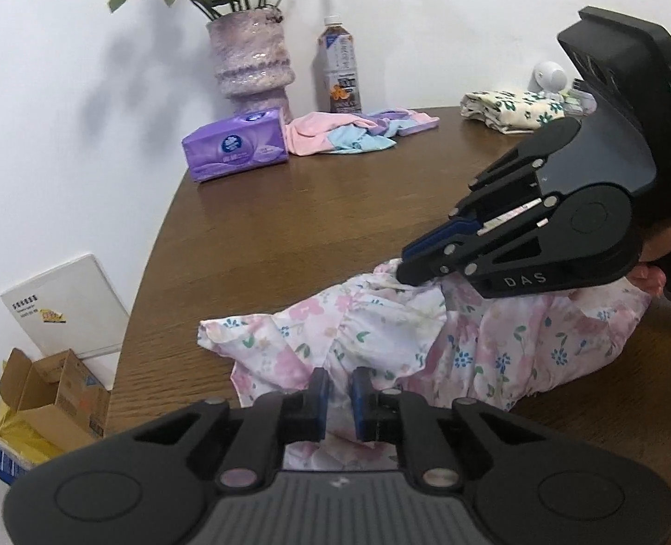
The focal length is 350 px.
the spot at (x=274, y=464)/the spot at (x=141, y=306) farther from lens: The spot at (x=141, y=306).
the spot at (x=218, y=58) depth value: 459 mm.
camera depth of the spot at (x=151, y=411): 172 mm.
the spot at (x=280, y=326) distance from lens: 186 mm.
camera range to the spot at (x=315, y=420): 103 mm.
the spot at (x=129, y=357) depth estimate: 209 mm.
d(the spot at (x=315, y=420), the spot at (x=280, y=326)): 88 mm.
